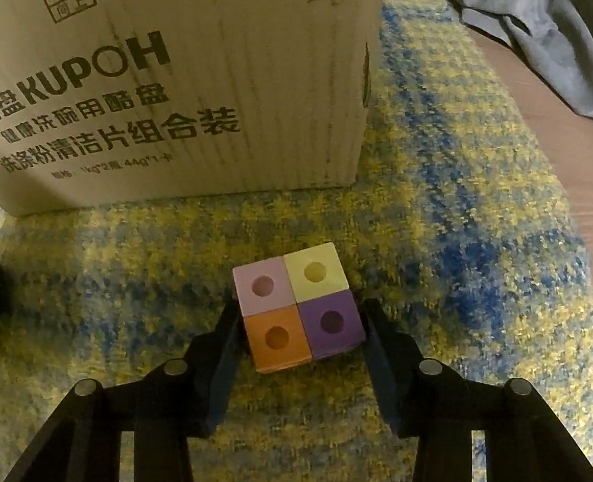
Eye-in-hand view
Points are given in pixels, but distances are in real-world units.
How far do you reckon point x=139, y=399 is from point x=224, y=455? ~0.063 m.
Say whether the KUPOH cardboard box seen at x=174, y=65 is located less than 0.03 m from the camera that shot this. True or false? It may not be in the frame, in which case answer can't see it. False.
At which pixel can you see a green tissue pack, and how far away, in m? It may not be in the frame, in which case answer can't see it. can't see it
